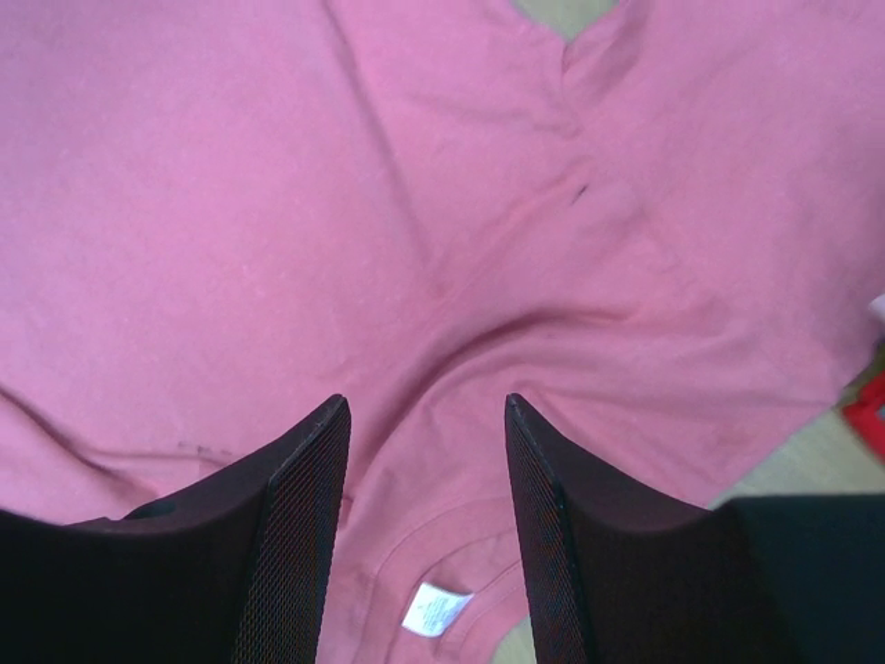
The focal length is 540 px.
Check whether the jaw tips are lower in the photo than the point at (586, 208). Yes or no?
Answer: Yes.
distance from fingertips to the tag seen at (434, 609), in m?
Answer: Right now, the tag seen at (434, 609) is 0.179 meters from the gripper tips.
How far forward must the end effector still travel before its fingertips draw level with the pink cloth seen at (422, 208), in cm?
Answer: The fingertips would draw level with the pink cloth seen at (422, 208) after a forward move of 15.2 centimeters.
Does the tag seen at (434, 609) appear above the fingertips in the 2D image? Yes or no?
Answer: No.
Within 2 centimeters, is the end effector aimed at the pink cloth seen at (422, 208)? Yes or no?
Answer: no
